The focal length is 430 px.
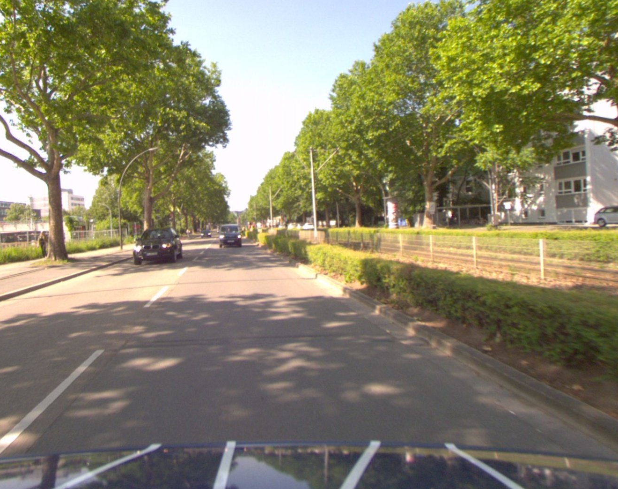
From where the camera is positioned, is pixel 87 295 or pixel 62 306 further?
pixel 87 295

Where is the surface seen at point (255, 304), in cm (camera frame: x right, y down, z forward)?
(-123, 127, 910)

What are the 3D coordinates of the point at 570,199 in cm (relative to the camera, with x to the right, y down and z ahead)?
(2434, -451, 4652)

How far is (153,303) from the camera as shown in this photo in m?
9.29

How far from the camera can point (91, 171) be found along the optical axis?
39.2m

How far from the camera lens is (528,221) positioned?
52.3 m

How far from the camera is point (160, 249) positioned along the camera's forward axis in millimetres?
18807

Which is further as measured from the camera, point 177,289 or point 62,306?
point 177,289

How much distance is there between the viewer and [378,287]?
892cm

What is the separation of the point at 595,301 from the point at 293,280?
7.18 meters

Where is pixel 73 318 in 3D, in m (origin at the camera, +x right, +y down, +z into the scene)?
(-4.78, 1.51, 7.92)

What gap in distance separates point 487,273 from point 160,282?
31.5ft

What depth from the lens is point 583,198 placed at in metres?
45.0

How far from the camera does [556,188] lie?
48066mm

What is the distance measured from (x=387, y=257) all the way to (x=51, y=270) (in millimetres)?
14673

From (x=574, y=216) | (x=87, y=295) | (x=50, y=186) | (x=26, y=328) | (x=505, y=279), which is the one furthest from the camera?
(x=574, y=216)

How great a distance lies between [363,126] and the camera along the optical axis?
139 feet

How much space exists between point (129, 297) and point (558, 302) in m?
9.07

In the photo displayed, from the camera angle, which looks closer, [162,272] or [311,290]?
[311,290]

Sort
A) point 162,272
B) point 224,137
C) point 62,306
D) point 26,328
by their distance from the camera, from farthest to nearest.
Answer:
point 224,137
point 162,272
point 62,306
point 26,328

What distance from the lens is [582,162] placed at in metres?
44.8

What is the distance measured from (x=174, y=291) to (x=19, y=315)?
372cm

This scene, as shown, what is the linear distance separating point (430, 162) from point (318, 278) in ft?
139
